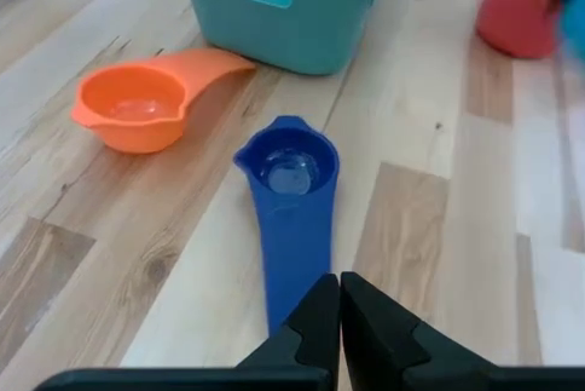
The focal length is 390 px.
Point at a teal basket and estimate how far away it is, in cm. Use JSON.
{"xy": [296, 34], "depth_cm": 26.1}
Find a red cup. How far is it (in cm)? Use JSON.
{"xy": [514, 22], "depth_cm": 32.4}
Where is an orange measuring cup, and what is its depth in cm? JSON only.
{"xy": [135, 96], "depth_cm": 24.2}
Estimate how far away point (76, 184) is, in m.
0.222
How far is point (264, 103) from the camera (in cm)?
27.5
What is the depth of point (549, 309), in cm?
20.9
